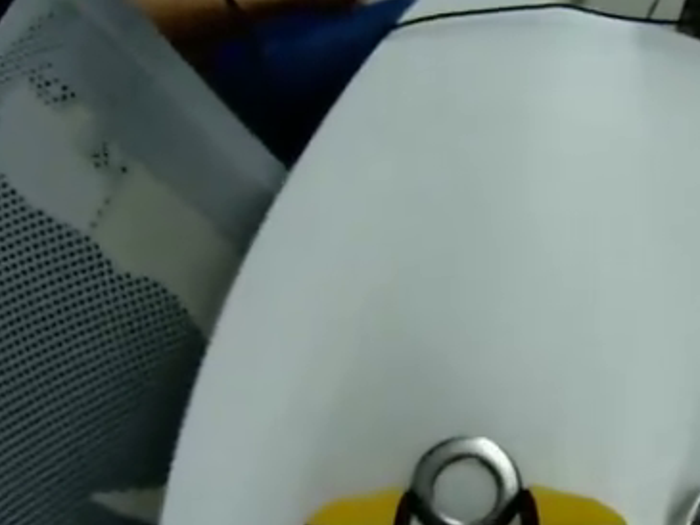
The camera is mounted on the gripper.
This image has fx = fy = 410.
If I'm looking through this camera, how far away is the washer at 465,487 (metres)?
0.112 m.
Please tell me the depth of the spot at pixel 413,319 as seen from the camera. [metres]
0.147 m.
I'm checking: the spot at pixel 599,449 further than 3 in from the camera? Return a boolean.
True
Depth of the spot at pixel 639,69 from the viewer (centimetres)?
19.8 cm.
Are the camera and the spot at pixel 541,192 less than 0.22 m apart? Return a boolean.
True
